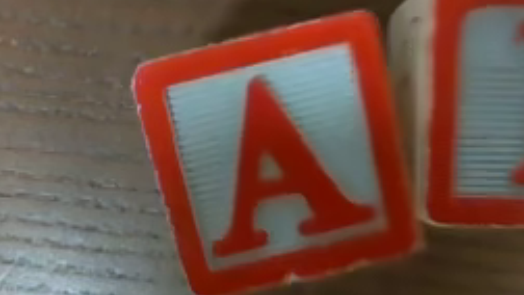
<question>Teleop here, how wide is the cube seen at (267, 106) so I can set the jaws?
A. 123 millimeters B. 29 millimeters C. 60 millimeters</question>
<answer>B.</answer>
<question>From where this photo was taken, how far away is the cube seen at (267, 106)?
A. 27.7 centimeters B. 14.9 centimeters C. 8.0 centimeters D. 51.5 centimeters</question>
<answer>C.</answer>
